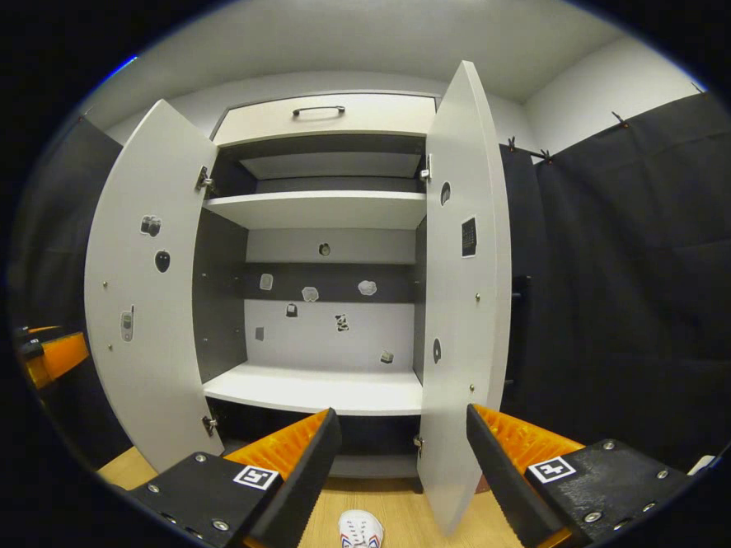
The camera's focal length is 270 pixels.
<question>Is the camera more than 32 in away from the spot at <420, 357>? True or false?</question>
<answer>false</answer>
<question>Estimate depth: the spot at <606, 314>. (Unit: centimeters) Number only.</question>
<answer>61.2</answer>
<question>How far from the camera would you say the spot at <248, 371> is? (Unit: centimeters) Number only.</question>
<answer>60.1</answer>
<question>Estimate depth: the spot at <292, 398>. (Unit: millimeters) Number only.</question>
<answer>462</answer>
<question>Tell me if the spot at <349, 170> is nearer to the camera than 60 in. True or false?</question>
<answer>true</answer>
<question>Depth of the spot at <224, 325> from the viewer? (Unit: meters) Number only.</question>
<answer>0.589</answer>
